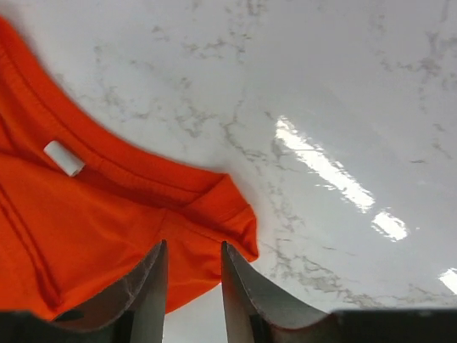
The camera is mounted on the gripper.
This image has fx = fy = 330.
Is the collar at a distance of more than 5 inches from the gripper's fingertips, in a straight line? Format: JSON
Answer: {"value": false}
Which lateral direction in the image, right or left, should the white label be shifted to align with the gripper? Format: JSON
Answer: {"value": "right"}
